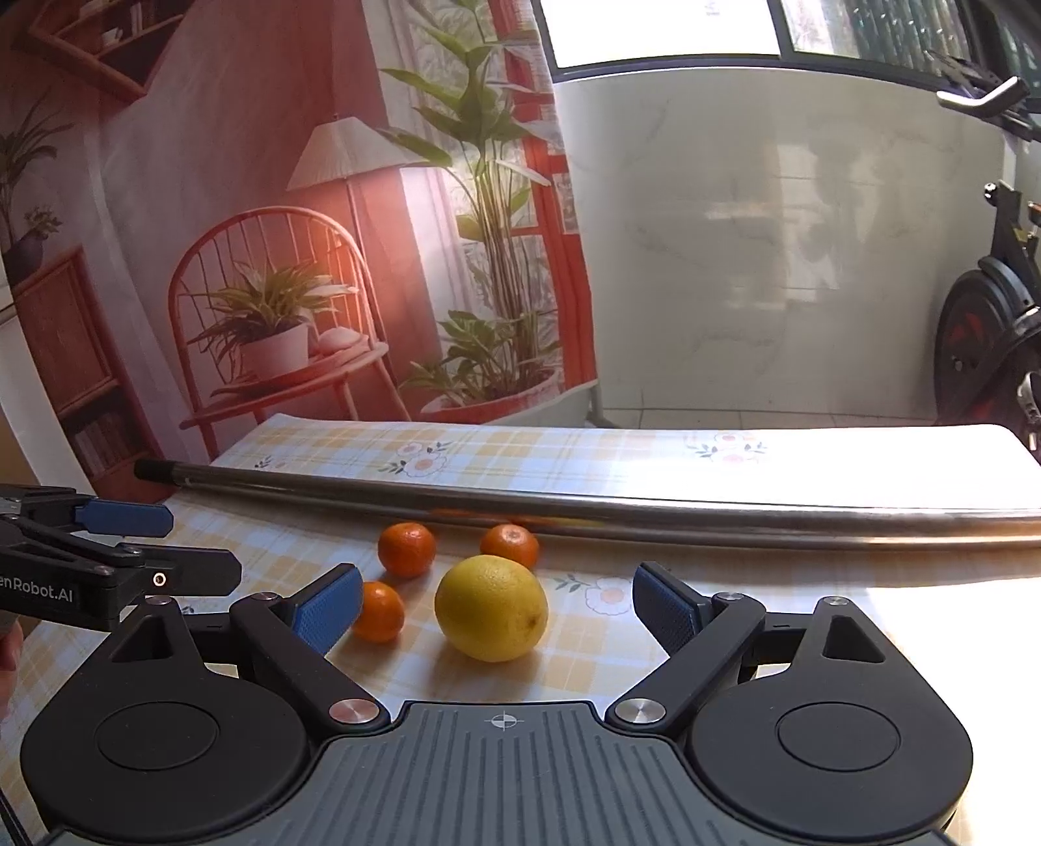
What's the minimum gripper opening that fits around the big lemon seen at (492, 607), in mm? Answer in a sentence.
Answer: It's about 59 millimetres across.
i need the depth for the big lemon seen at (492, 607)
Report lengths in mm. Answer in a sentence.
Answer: It's roughly 221 millimetres from the lens.
